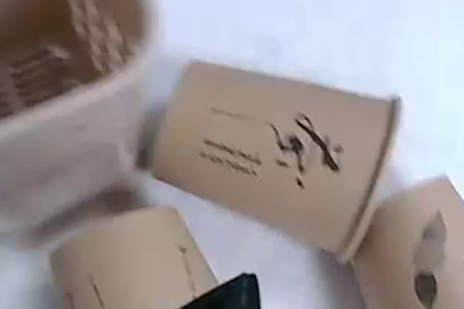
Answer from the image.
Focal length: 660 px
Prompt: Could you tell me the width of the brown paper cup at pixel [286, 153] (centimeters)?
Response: 5.5 centimeters

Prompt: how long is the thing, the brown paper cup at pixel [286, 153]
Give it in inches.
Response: 3.4 inches

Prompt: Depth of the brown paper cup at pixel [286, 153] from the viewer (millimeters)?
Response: 247 millimeters

